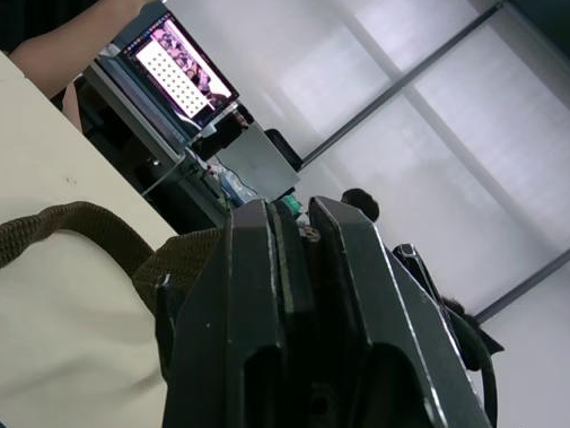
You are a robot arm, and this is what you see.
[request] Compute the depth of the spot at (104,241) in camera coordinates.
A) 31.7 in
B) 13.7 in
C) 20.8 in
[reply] B) 13.7 in
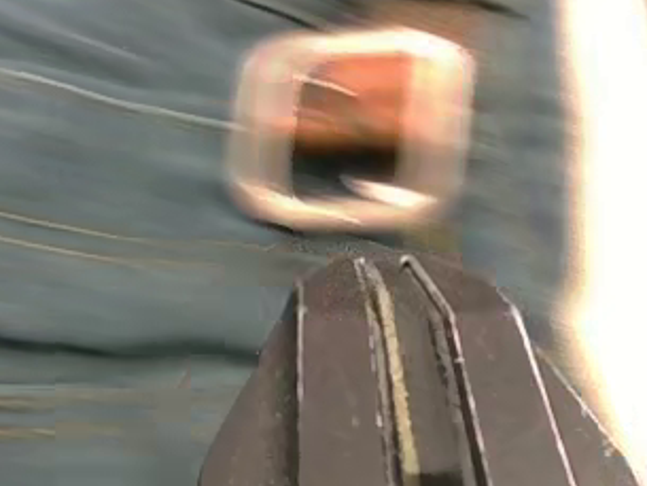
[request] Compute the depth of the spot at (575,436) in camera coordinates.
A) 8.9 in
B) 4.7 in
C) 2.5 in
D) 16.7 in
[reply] C) 2.5 in
